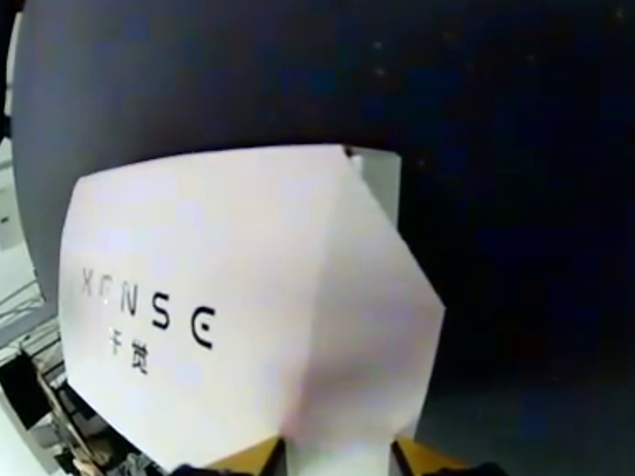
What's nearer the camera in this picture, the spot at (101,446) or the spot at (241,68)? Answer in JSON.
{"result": "spot at (241,68)"}

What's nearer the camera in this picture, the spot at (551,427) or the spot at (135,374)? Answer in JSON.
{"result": "spot at (551,427)"}

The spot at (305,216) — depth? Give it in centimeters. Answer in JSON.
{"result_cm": 11.3}

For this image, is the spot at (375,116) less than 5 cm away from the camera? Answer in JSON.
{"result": false}

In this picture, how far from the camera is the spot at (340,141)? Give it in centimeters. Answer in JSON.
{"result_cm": 14.1}

